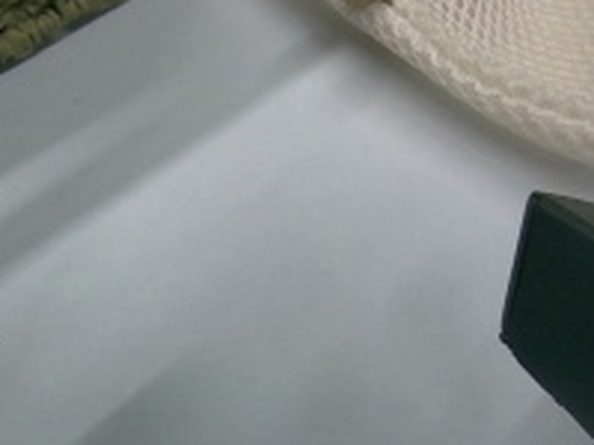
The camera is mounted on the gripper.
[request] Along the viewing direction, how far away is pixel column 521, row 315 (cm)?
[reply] 10.1
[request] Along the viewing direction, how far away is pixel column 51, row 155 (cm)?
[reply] 15.0
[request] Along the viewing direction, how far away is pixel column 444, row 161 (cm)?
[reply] 16.0
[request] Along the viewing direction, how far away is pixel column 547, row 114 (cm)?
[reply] 16.1
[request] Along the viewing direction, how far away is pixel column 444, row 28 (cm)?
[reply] 17.3
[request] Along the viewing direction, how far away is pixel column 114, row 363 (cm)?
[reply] 12.2
